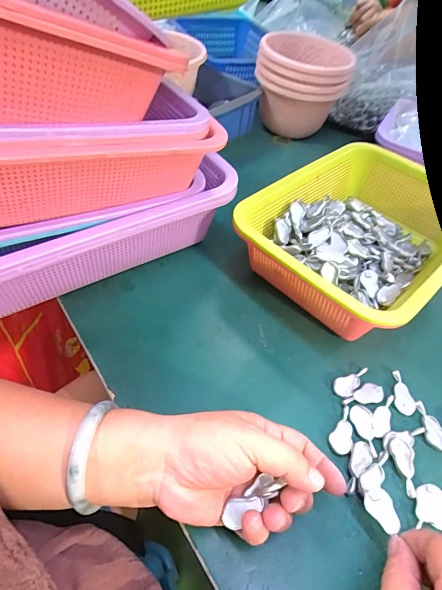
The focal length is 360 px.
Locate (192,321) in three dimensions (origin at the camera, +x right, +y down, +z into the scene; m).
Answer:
(-0.029, 0.027, 0.369)

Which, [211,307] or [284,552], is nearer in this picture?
[284,552]

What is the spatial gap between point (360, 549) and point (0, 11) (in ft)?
1.287

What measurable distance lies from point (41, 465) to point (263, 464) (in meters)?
0.135

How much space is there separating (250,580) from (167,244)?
0.304m

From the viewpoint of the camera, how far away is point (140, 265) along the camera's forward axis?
1.354 ft

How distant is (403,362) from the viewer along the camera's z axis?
355mm

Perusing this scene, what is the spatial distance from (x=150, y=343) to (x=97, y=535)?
0.155 meters

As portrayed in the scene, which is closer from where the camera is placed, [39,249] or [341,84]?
[39,249]

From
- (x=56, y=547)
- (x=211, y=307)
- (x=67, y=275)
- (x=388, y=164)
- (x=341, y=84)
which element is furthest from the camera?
(x=341, y=84)

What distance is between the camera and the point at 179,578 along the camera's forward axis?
0.794 meters

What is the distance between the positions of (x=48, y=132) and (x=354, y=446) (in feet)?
1.073

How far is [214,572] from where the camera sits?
0.241 metres

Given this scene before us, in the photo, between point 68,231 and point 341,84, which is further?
point 341,84

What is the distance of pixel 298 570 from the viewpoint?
0.244 m

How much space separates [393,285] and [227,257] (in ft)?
0.605

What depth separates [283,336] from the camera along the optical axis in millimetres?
369

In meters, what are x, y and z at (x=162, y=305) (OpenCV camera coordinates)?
(-0.062, 0.011, 0.382)

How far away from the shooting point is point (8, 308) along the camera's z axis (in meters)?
0.339

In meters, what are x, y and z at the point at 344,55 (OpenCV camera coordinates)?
(0.204, -0.396, 0.602)

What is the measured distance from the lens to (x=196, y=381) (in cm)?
33.0

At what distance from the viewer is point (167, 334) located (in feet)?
1.177

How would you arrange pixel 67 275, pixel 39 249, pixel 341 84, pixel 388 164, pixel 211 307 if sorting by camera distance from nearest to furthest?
pixel 39 249
pixel 67 275
pixel 211 307
pixel 388 164
pixel 341 84
